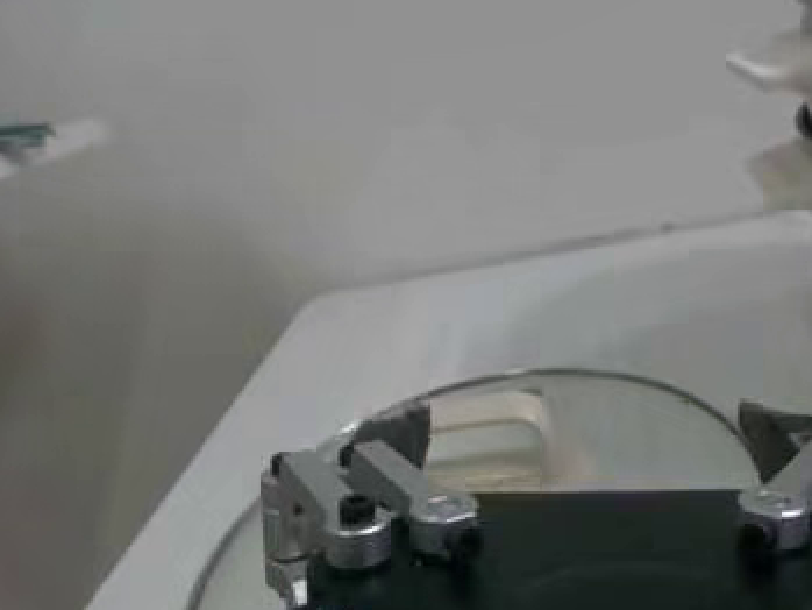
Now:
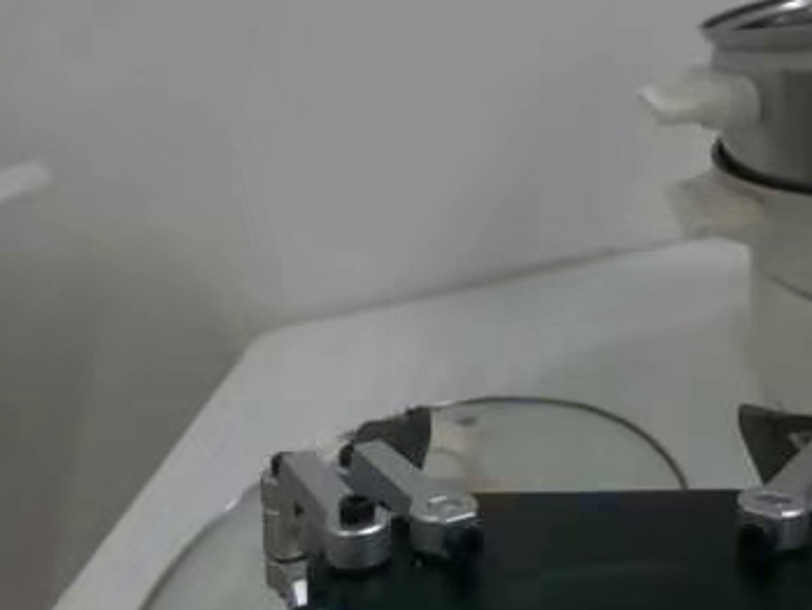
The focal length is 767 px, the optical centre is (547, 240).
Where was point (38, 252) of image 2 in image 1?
[96, 209]
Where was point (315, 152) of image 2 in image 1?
[372, 116]
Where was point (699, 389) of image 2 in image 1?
[768, 368]
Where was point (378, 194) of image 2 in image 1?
[434, 160]
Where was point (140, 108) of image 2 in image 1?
[200, 67]
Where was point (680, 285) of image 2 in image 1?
[743, 261]
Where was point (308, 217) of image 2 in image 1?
[363, 182]
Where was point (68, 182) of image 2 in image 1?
[127, 140]
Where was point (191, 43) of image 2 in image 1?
[252, 1]
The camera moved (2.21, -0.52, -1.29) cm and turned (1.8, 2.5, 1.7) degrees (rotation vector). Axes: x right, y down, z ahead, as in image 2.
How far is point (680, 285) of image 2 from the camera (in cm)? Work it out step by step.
Same point in image 1: (743, 261)
Lens distortion: small
Corrected for the turn = (743, 261) rotated by (-1.8, -2.5, -1.7) degrees = (709, 280)
Shift in x = 709 - 680 = 29 px
Pixels from centre = 709 - 547 = 162 px
Depth = (focal length × move right - pixels from centre × move ahead) / shift = (767 × 2.21 - 162 × (-1.29)) / 29 = (1695.07 - (-208.98)) / 29 = 1904.05 / 29 = 65.7 cm
